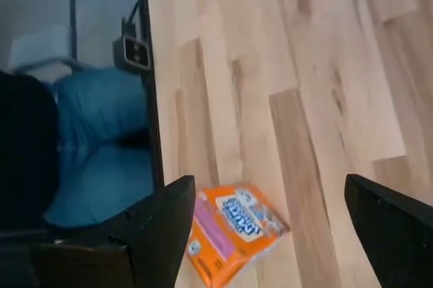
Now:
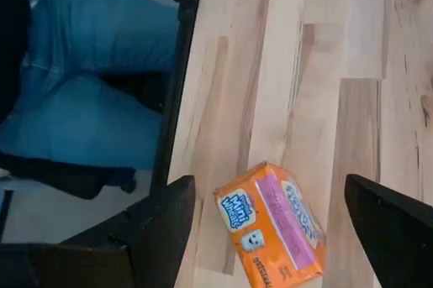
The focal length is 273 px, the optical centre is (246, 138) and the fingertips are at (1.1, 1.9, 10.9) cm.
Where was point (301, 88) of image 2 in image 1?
[242, 113]
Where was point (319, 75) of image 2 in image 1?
[252, 99]
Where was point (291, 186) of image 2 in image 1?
[249, 195]
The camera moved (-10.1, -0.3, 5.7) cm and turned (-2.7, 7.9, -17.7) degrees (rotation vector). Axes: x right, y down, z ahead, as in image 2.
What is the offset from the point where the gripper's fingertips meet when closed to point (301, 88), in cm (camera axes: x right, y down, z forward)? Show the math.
Same point in image 1: (242, 113)
Lens distortion: small
With the camera's turn undone = (242, 113) rotated by (2.7, -7.9, 17.7) degrees = (214, 94)
Shift in x = 214 - 301 = -87 px
Pixels from centre = 214 - 246 = -32 px
Depth = (focal length * move right - pixels from centre * move ahead) / shift = (273 * (-10.1) - (-32) * 5.7) / (-87) = (-2757.3 - (-182.4)) / (-87) = -2574.9 / (-87) = 29.6 cm
Right of the camera = (x - centre x) * depth / focal length = (301 - 246) * 29.6 / 273 = 6.0 cm
Down from the camera = (y - centre y) * depth / focal length = (88 - 138) * 29.6 / 273 = -5.4 cm
Offset = (right, down, depth) - fingertips = (6.0, -5.4, 29.6) - (1.1, 1.9, 10.9) = (4.9, -7.3, 18.7) cm
Would closing now pinch that exact spot? no
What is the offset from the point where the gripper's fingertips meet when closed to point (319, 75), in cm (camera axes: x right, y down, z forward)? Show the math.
Same point in image 1: (252, 99)
Lens distortion: small
With the camera's turn undone = (252, 99) rotated by (2.7, -7.9, 17.7) degrees = (228, 84)
Shift in x = 228 - 319 = -91 px
Pixels from centre = 228 - 246 = -18 px
Depth = (focal length * move right - pixels from centre * move ahead) / shift = (273 * (-10.1) - (-18) * 5.7) / (-91) = (-2757.3 - (-102.6)) / (-91) = -2654.7 / (-91) = 29.2 cm
Right of the camera = (x - centre x) * depth / focal length = (319 - 246) * 29.2 / 273 = 7.8 cm
Down from the camera = (y - centre y) * depth / focal length = (75 - 138) * 29.2 / 273 = -6.7 cm
Offset = (right, down, depth) - fingertips = (7.8, -6.7, 29.2) - (1.1, 1.9, 10.9) = (6.7, -8.6, 18.3) cm
Would closing now pinch that exact spot? no
